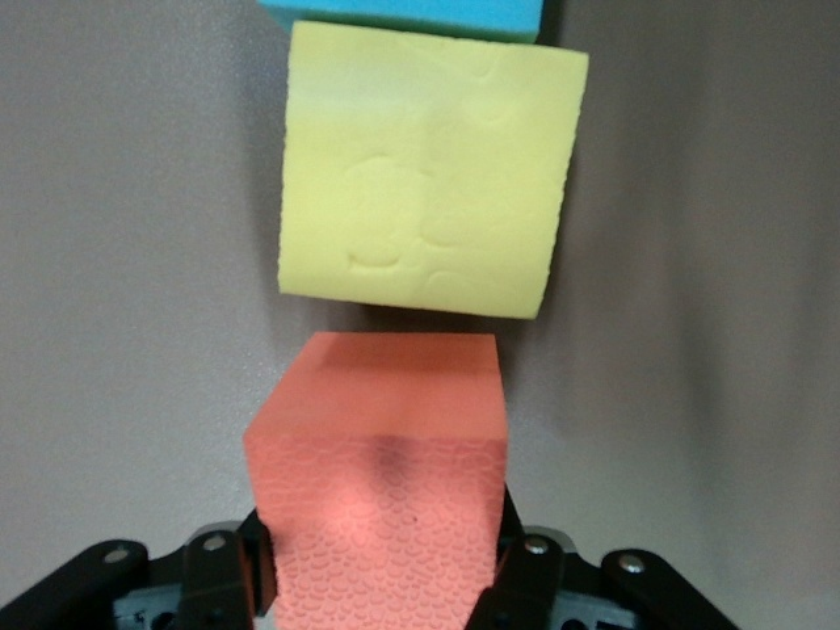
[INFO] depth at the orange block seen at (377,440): 4.3 inches
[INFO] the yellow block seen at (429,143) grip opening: 2.4 inches
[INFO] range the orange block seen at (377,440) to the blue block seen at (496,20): 3.6 inches
